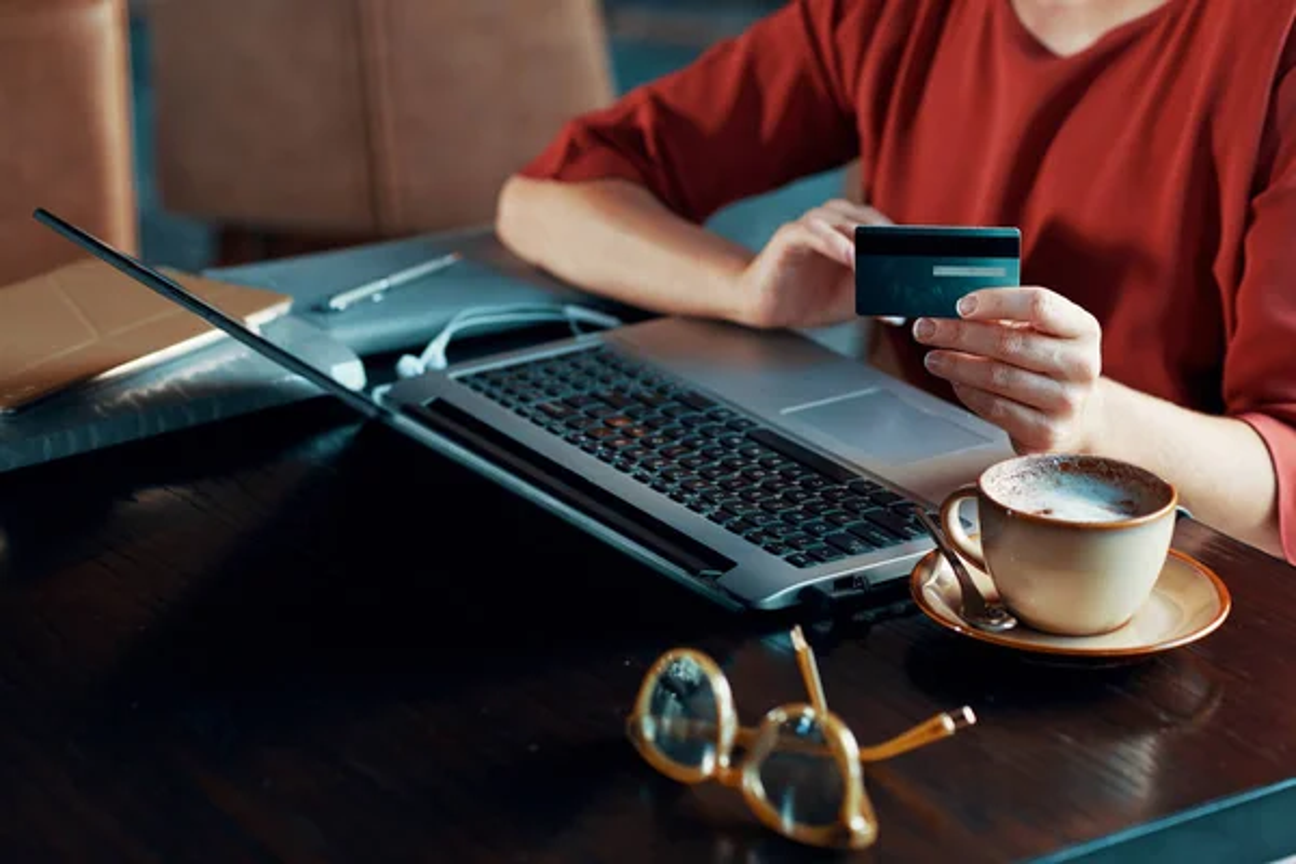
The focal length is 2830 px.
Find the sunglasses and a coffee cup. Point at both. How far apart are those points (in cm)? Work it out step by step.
Sunglasses: at (774, 752), depth ~ 114.5 cm
Coffee cup: at (1068, 538), depth ~ 123.3 cm
Difference in the image plane ~ 15.6 cm
Depth difference = 123.3 - 114.5 = 8.8 cm
Total distance = sqrt(difference in the image plane**2 + depth difference**2) = sqrt(15.6**2 + 8.8**2) = 17.9 cm
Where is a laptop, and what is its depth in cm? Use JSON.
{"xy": [685, 443], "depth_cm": 147.7}
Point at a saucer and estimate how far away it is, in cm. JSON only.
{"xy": [1141, 636], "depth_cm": 126.1}
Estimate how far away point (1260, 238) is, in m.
1.57
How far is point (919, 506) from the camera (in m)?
1.38
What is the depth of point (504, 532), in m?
1.41
